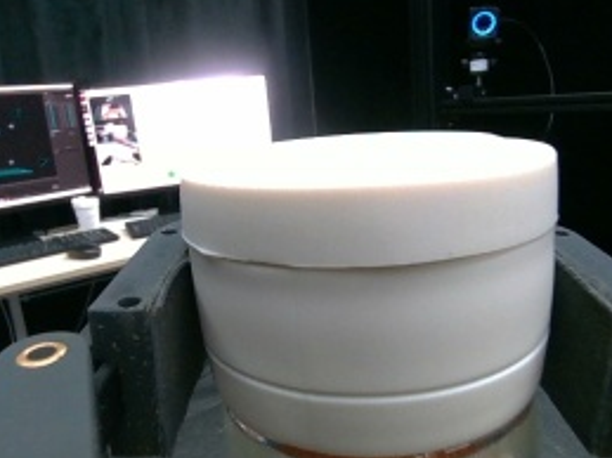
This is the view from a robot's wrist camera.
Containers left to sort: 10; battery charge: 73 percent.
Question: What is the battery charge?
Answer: The battery charge is 73 percent.

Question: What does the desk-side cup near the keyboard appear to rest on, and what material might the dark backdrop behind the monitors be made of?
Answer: The cup appears to rest on a light-coloured desk, and the dark backdrop seems to be made of fabric.

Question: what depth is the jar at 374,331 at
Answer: 61 mm

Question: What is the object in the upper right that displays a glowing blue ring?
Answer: It appears to be a camera mounted on a support.

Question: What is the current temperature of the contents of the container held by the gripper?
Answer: The photo cannot show that.

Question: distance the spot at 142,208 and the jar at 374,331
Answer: 1827 mm

